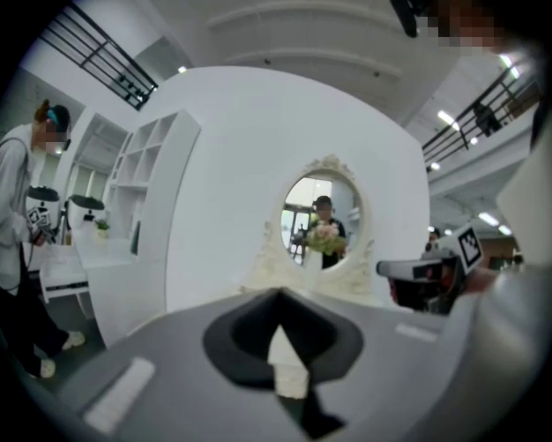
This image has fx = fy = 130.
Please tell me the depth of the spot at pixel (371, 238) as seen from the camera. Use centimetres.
62.9 cm.

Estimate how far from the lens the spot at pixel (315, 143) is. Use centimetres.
It's about 74.8 cm away.

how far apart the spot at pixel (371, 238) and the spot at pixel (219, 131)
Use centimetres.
129.3 cm

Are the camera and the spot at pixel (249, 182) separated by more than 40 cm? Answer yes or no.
yes

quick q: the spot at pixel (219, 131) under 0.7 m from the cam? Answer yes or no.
no

